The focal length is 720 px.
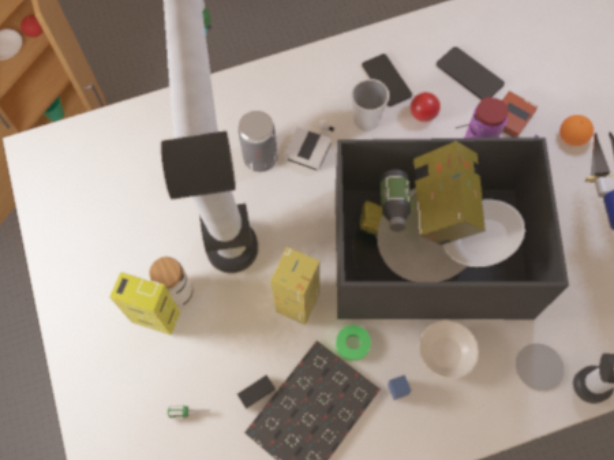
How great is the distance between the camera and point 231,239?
4.626 feet

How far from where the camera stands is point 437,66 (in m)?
1.73

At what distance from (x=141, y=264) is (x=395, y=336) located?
1.838ft

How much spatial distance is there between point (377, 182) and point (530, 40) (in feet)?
1.84

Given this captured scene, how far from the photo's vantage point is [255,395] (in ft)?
4.63

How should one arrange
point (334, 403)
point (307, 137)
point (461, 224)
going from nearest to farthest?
1. point (461, 224)
2. point (334, 403)
3. point (307, 137)

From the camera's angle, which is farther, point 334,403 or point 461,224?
point 334,403

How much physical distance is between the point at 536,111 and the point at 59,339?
3.862 feet

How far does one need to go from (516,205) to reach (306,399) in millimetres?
619

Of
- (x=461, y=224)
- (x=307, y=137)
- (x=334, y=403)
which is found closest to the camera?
(x=461, y=224)

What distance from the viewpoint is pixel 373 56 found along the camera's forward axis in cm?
174.5

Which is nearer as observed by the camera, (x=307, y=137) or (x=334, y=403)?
(x=334, y=403)

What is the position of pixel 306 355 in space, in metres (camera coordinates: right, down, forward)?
(-0.002, 0.252, 1.456)

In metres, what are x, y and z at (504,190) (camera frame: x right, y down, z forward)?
(0.432, -0.087, 1.600)

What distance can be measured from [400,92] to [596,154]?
0.46 meters

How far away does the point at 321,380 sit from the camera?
1.44 m

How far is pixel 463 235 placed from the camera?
1.36 m

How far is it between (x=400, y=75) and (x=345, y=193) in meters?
0.34

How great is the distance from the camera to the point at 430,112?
161.9 cm

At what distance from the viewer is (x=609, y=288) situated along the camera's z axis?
1.51 metres

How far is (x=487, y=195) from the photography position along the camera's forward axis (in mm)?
1595

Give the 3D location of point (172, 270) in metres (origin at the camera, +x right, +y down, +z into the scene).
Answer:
(-0.262, 0.080, 1.391)
